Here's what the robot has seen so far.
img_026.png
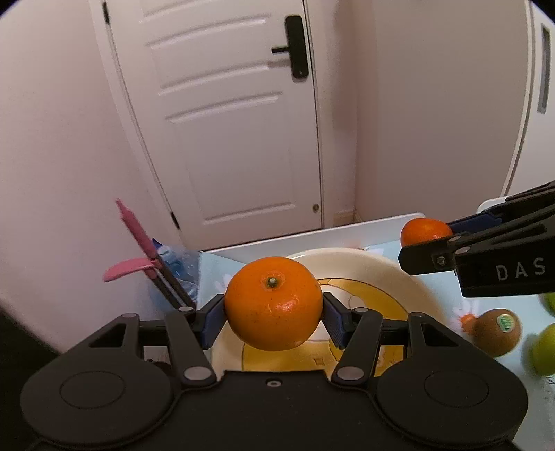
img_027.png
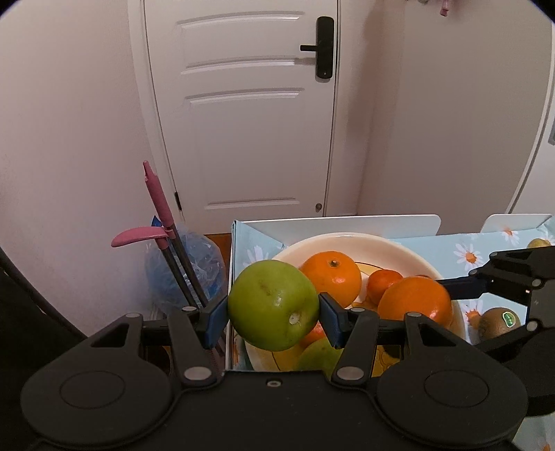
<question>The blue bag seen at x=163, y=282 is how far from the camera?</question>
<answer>~77.8 centimeters</answer>
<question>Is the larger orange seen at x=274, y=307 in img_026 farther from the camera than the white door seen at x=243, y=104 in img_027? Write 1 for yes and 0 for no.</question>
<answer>0</answer>
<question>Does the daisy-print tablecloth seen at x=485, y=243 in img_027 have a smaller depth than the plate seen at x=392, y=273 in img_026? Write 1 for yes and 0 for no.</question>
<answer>0</answer>
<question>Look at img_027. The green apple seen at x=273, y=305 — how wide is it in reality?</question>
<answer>~4.8 centimeters</answer>
